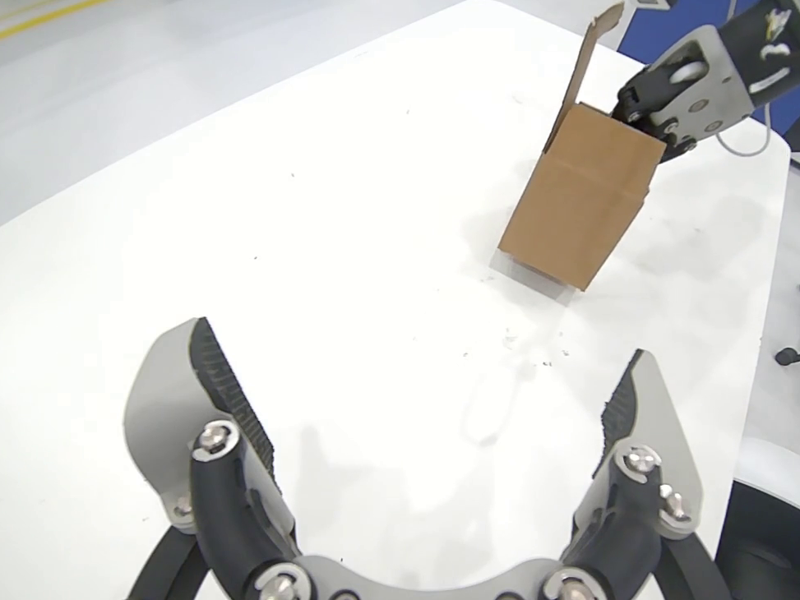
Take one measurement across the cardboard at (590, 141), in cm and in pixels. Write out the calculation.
True size ≈ 7.1 cm
Opposite edges: (554, 127), (654, 168)
Size in pixels = √((654 - 554)² + (168 - 127)²) = 108 px
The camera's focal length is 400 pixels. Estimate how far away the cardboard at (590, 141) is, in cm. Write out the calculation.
Distance = focal length · true size / size in pixels = 400 · 7.1 / 108 = 26.3 cm
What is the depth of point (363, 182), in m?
0.394
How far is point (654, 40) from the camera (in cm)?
124.1
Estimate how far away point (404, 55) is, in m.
0.542
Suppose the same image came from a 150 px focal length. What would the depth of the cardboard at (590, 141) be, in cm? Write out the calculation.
Distance = focal length · true size / size in pixels = 150 · 7.1 / 108 = 9.9 cm
